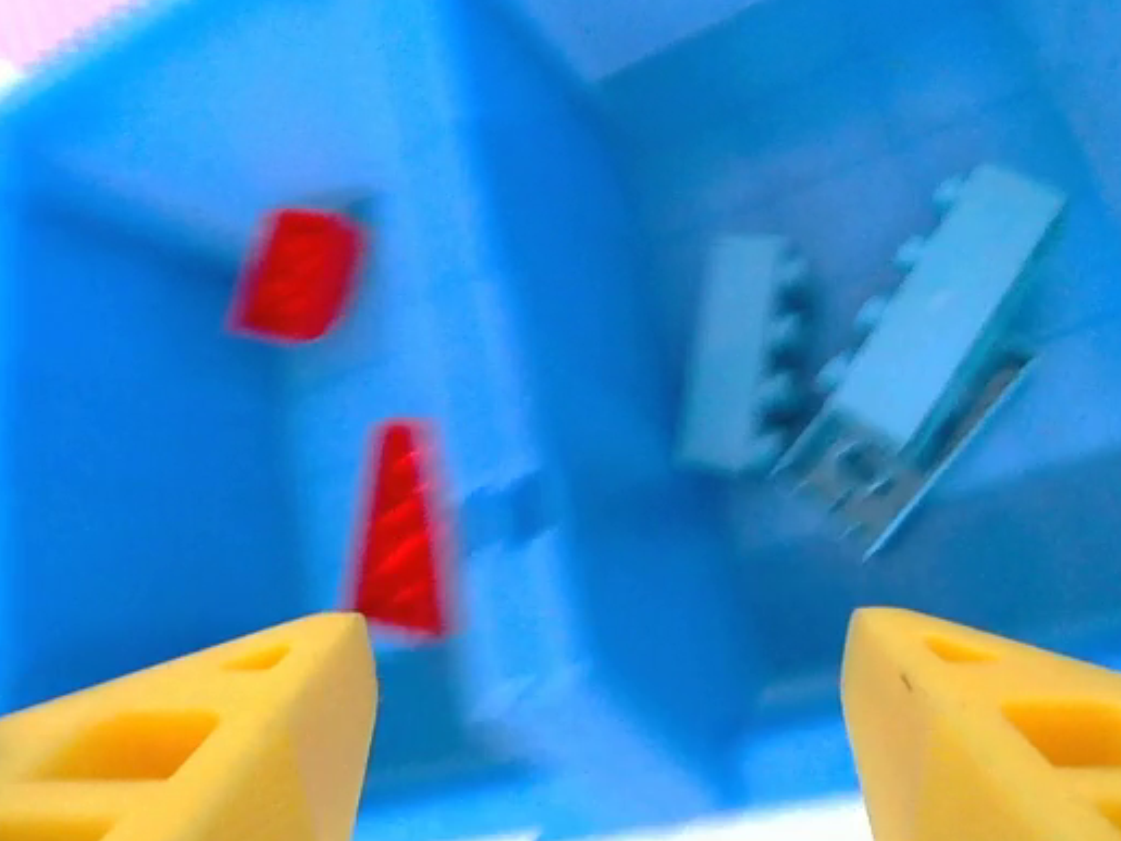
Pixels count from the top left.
**Question:** How wide is the red lego at (305, 264) where the fingers would close on it?
**Answer:** 3.8 centimetres.

**Question:** Sanity check: how long is the blue lego at (744, 400) really?
**Answer:** 6.5 centimetres.

**Question:** The red lego at (305, 264) and the blue bin at (507, 35): distance?
**Answer:** 12.8 centimetres.

